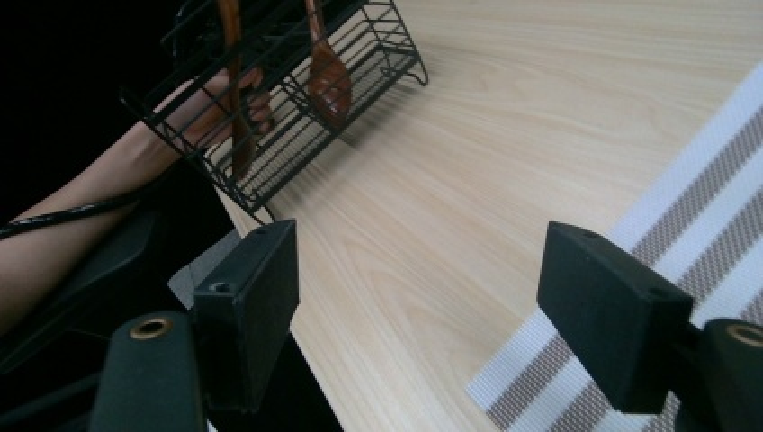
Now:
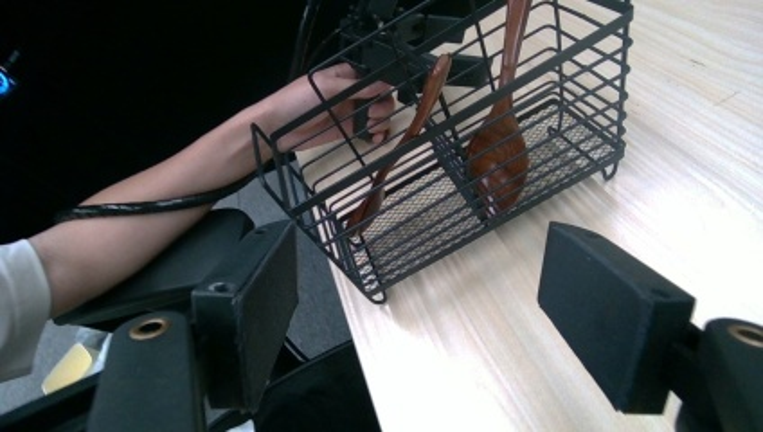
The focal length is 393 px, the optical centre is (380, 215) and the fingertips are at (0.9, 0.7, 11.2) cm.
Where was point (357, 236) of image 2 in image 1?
[240, 181]
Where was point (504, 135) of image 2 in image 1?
[326, 61]
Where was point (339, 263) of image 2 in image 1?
[226, 192]
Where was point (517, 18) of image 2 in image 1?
out of view
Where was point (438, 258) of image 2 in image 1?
[300, 168]
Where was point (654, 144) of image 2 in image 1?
[451, 54]
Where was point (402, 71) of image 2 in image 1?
[252, 50]
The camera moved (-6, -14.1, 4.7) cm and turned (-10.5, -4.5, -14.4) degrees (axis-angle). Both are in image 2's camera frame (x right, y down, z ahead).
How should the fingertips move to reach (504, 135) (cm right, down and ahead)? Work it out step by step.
Same point in image 1: (326, 61)
Lens distortion: small
Without the rotation = (326, 61) rotated by (10.5, 4.5, 14.4) degrees = (406, -34)
Parallax in y = -34 - 135 = -169 px
Pixels from centre = -34 - 215 = -249 px
Depth = (focal length · move down - pixels from centre · move ahead) / parallax = (393 · (-14.1) - (-249) · 4.7) / (-169) = (-5541.3 - (-1170.3)) / (-169) = -4371 / (-169) = 25.9 cm
Right of the camera = (x - centre x) · depth / focal length = (504 - 380) · 25.9 / 393 = 8.2 cm
Down from the camera = (y - centre y) · depth / focal length = (135 - 215) · 25.9 / 393 = -5.3 cm
Offset = (right, down, depth) - fingertips = (8.2, -5.3, 25.9) - (0.9, 0.7, 11.2) = (7.3, -6.0, 14.7) cm
Is that point where the fingertips would close? no
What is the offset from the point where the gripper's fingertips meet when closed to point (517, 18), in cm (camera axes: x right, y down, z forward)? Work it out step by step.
Same point in image 1: out of view, so can't triangulate
Estimated depth ≈ 22.9 cm
Right of the camera = (x - centre x) · depth / focal length = (517 - 380) · 22.9 / 393 = 8.0 cm
Down from the camera = (y - centre y) · depth / focal length = (18 - 215) · 22.9 / 393 = -11.5 cm
Offset = (right, down, depth) - fingertips = (8.0, -11.5, 22.9) - (0.9, 0.7, 11.2) = (7.1, -12.2, 11.7) cm
Is that point where the fingertips would close? no
